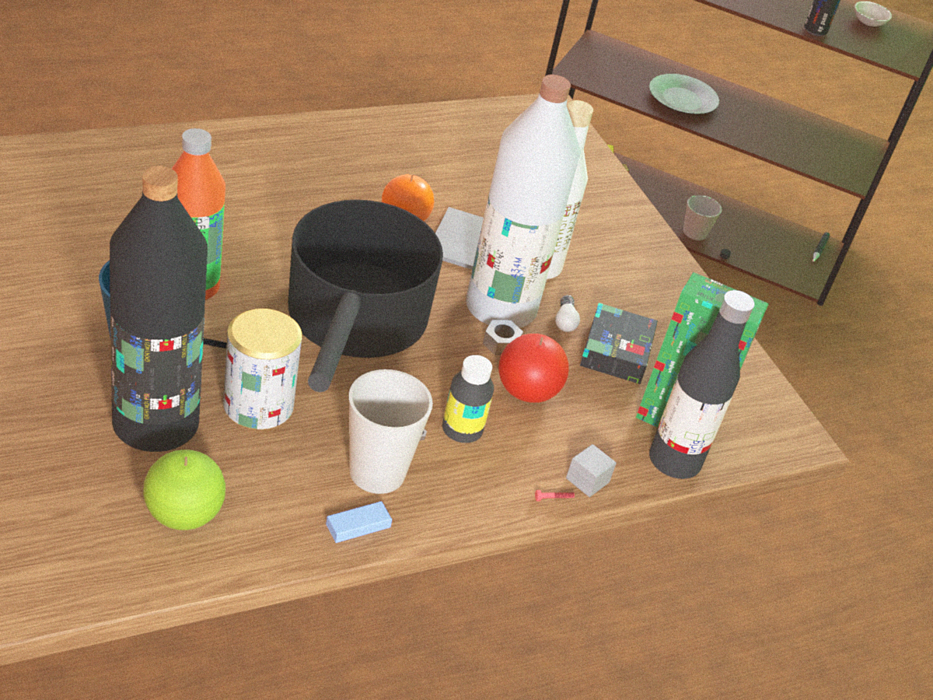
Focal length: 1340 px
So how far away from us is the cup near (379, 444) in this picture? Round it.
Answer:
1.3 m
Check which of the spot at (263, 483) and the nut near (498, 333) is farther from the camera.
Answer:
the nut near (498, 333)
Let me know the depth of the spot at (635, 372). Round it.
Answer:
1.5 m
